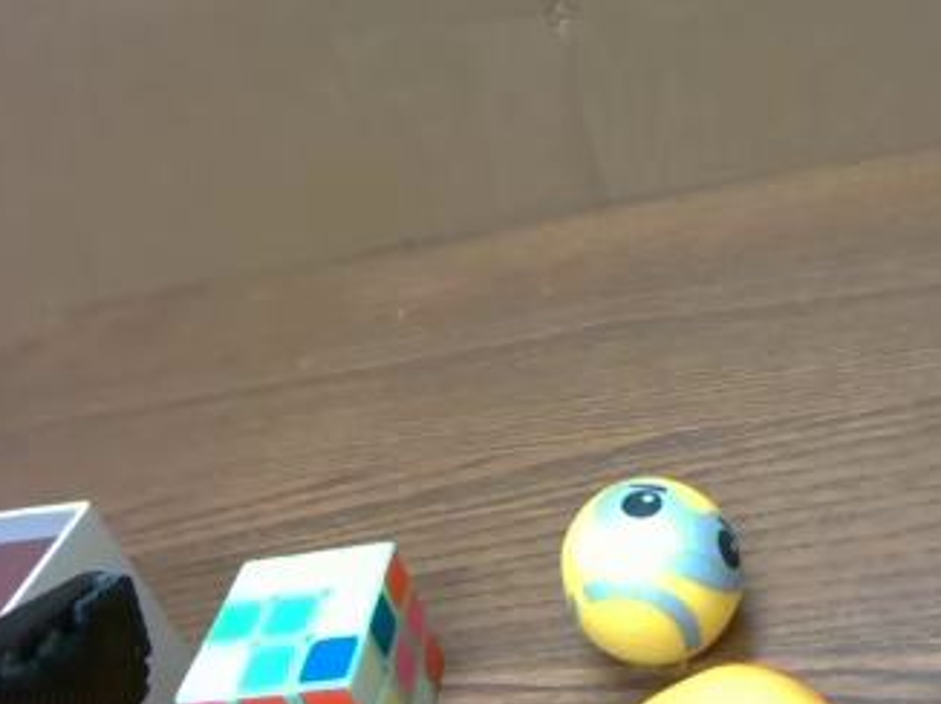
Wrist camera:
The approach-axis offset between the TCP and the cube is 0.119 m.
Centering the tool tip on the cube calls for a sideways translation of 0.075 m left.
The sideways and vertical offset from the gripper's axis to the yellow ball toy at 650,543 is 0.022 m right and 0.115 m down.
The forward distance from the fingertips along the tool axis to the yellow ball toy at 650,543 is 0.151 m.
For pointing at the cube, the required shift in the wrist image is down.
